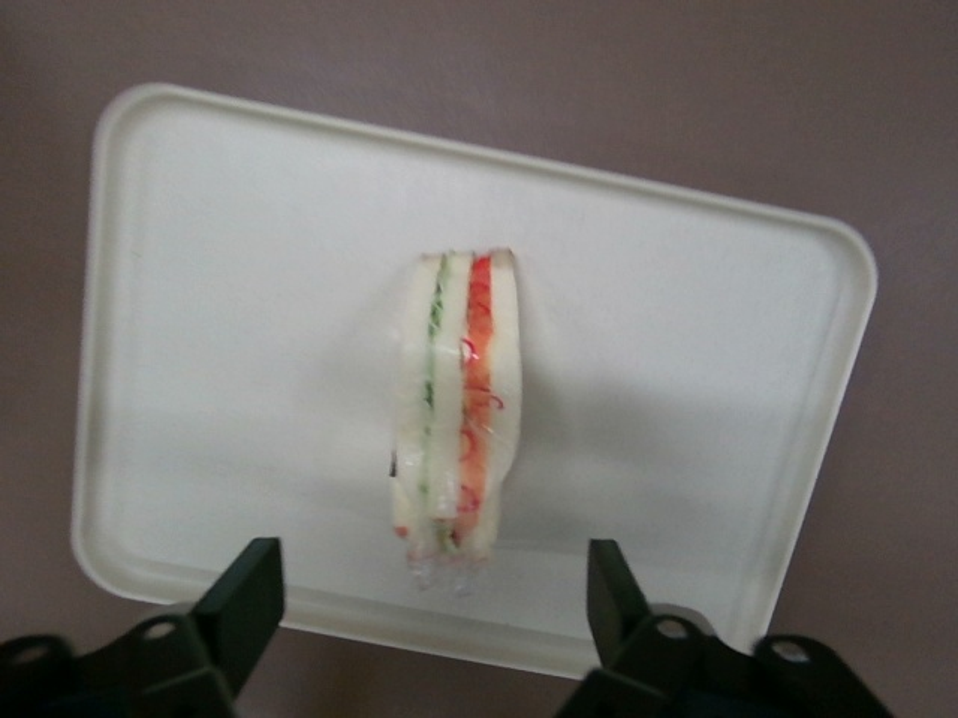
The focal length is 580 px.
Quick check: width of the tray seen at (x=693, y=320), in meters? 0.270
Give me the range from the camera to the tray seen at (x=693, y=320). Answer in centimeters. 29.1
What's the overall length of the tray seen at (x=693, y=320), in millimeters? 389
